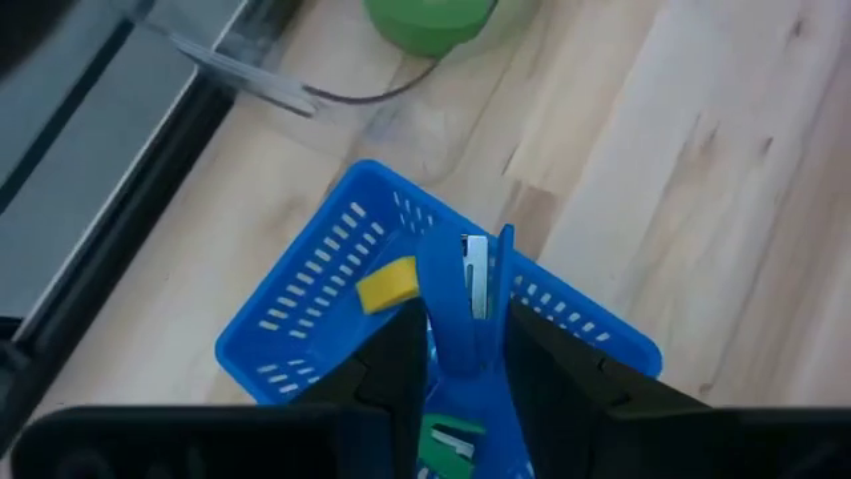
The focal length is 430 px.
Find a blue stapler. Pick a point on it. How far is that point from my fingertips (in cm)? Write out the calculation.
Where the fingertips would meet: pixel (468, 319), depth ~ 11.0 cm
Blue stapler: pixel (474, 300), depth ~ 10.7 cm
Ahead = object depth - fingertip depth = 10.7 - 11.0 = -0.3 cm
Right of the fingertips ~ 0.1 cm
Down from the fingertips ~ -0.5 cm
Total distance = sqrt(ahead**2 + right**2 + down**2) = sqrt((-0.3)**2 + 0.1**2 + (-0.5)**2) = 0.6 cm
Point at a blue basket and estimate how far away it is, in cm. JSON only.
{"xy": [345, 288], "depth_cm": 23.5}
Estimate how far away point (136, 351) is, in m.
0.26
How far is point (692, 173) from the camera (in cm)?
23.0
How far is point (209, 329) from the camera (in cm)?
25.4
